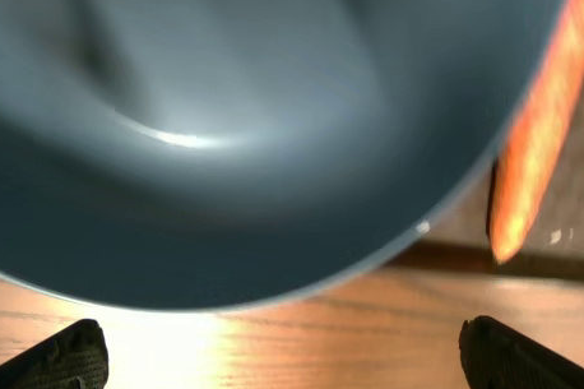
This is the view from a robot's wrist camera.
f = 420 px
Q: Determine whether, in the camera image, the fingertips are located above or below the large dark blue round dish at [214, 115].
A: below
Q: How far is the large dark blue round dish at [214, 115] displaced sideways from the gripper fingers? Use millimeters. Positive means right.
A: -24
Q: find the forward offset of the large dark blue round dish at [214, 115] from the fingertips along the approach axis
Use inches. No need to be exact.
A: 3
